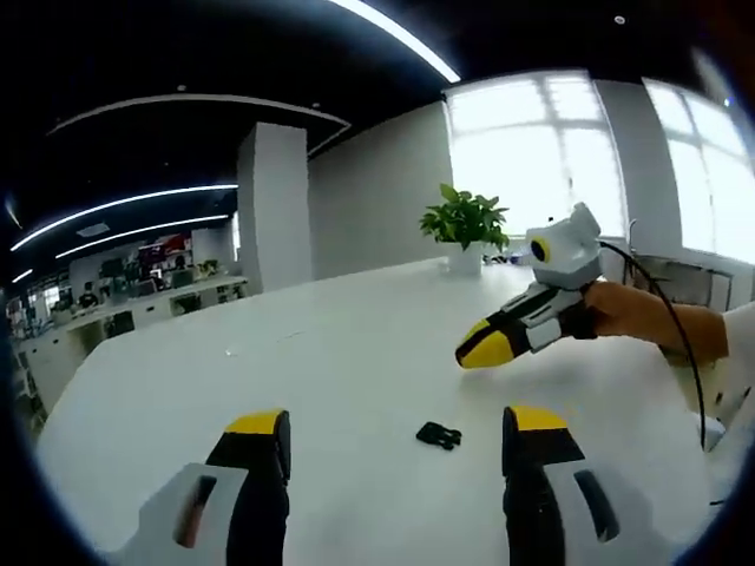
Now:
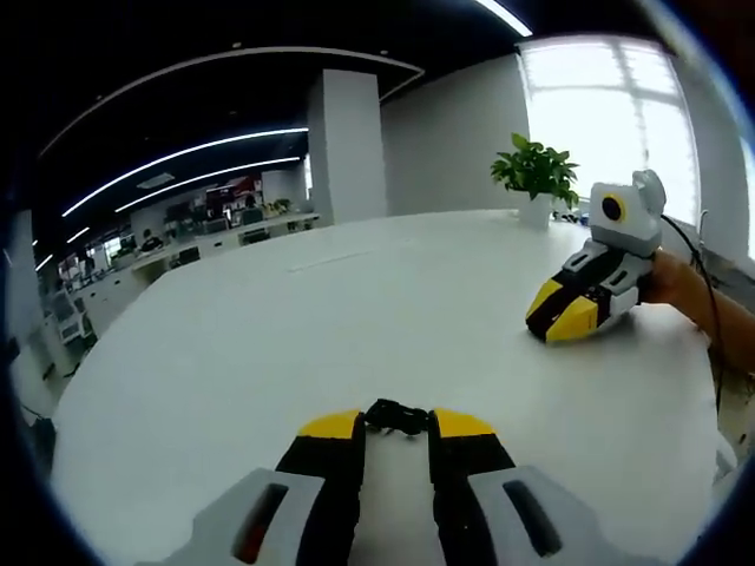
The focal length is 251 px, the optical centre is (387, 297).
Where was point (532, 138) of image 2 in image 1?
[457, 184]
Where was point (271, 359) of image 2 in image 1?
hidden
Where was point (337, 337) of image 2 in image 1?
[304, 446]
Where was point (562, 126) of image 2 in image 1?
[486, 168]
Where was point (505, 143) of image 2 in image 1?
[433, 194]
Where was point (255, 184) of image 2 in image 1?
[185, 243]
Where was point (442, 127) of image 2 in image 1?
[368, 182]
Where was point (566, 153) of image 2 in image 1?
[496, 199]
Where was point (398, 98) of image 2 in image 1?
[325, 152]
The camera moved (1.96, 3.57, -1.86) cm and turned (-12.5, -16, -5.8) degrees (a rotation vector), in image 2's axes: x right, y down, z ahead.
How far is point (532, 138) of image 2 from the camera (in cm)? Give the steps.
Match in image 1: (457, 184)
Lens distortion: too large to triangulate
Depth ≈ 173.6 cm
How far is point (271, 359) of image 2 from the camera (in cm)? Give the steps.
Match in image 1: hidden, so can't triangulate
Depth ≈ 18.7 cm
